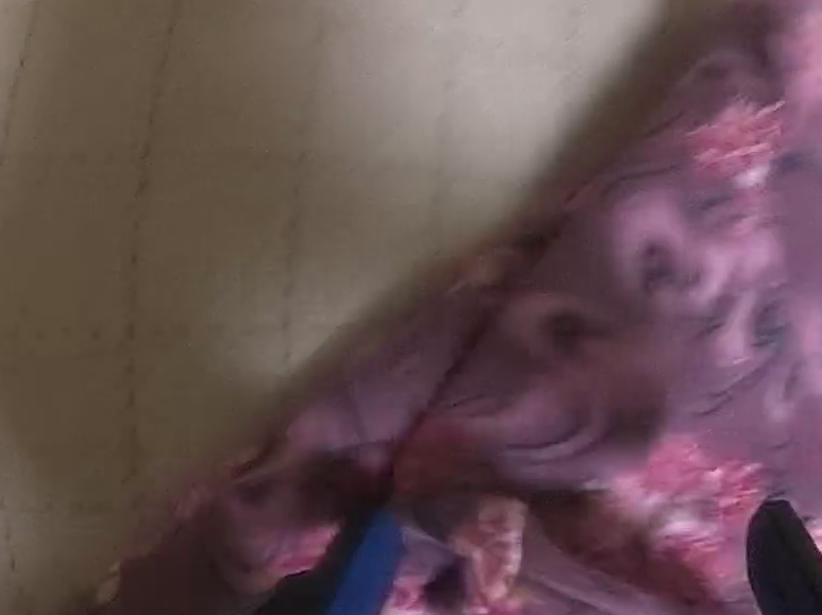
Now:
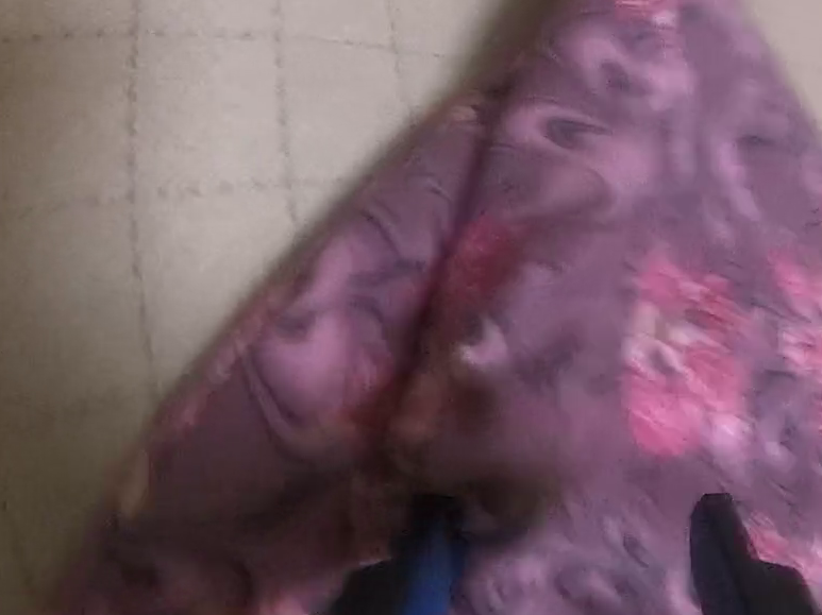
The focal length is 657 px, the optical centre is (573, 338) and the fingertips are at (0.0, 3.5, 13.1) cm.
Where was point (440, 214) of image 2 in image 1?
[419, 395]
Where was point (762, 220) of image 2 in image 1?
out of view
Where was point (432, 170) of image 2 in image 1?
[423, 345]
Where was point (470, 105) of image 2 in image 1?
[497, 259]
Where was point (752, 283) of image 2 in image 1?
[794, 471]
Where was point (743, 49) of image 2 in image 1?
out of view
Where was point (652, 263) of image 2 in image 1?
[668, 455]
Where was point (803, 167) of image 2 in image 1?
out of view
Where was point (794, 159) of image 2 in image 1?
out of view
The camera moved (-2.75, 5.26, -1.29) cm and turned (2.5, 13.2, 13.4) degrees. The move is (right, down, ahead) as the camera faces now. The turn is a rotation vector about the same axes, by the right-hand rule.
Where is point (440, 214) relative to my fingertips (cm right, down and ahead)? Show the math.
In image 1: (419, 395)
Lens distortion: small
With the camera's turn undone = (419, 395) rotated by (-2.5, -13.2, -13.4) degrees = (270, 486)
Disparity in y = 486 − 214 = 272 px
Pixels from centre = 486 − 338 = 148 px
Depth = (focal length × move down − pixels from centre × move ahead) ÷ disparity = (657 × 5.26 − 148 × (-1.29)) ÷ 272 = (3455.82 − (-190.92)) ÷ 272 = 3646.74 ÷ 272 = 13.4 cm
Right of the camera = (x − centre x) × depth ÷ focal length = (440 − 573) × 13.4 ÷ 657 = -2.7 cm
Down from the camera = (y − centre y) × depth ÷ focal length = (214 − 338) × 13.4 ÷ 657 = -2.5 cm
From the fingertips = (right, down, depth) − fingertips = (-2.7, -2.5, 13.4) − (0.0, 3.5, 13.1) = (-2.7, -6.0, 0.3) cm
Would closing now pinch that exact spot? no
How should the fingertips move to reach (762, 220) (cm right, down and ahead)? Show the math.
In image 1: out of view, so can't triangulate
Depth by eye ≈ 20.6 cm
Right of the camera ≈ 6.2 cm
Down from the camera ≈ -3.9 cm
From the fingertips = (right, down, depth) − fingertips = (6.2, -3.9, 20.6) − (0.0, 3.5, 13.1) = (6.2, -7.4, 7.5) cm
Would closing now pinch that exact spot? no
